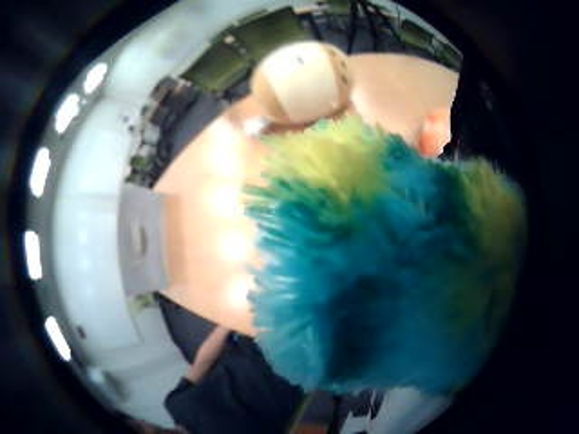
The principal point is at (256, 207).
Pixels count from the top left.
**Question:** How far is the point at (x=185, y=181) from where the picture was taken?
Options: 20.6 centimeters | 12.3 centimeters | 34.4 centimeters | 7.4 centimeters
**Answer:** 34.4 centimeters

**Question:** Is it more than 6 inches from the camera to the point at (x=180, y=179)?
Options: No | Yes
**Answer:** Yes

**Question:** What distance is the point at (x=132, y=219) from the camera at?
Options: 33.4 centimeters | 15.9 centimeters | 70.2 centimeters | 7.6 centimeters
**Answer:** 33.4 centimeters

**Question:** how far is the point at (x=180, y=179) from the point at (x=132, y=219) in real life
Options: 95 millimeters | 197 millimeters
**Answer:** 197 millimeters

